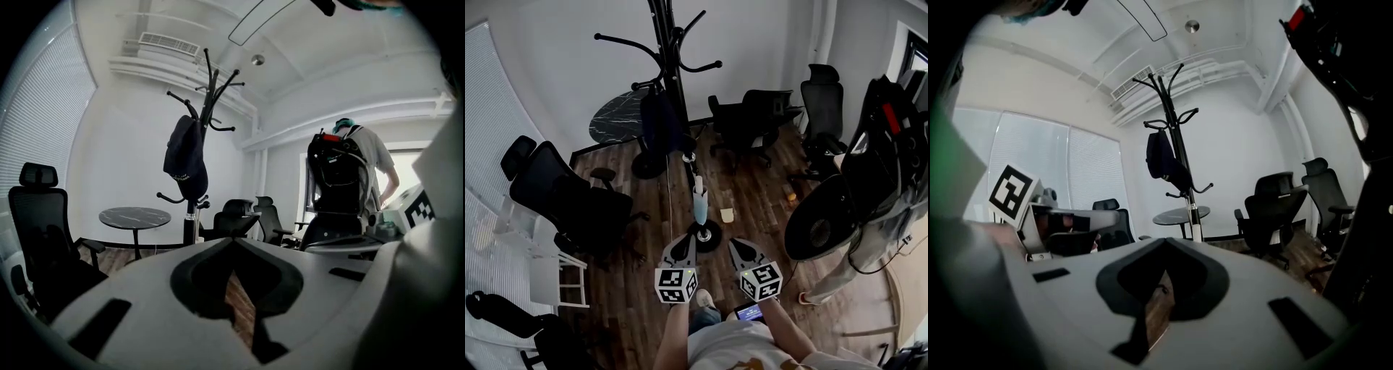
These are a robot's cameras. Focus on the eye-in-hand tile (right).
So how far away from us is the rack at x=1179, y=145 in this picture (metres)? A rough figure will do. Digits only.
0.47

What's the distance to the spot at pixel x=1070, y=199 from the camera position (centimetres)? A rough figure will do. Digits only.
124

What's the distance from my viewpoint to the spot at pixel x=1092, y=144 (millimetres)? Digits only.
1674

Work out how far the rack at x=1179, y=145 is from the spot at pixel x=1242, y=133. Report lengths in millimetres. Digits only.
1630

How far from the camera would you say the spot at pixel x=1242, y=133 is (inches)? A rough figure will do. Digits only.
56

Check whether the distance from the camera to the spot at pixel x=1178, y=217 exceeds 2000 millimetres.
No.

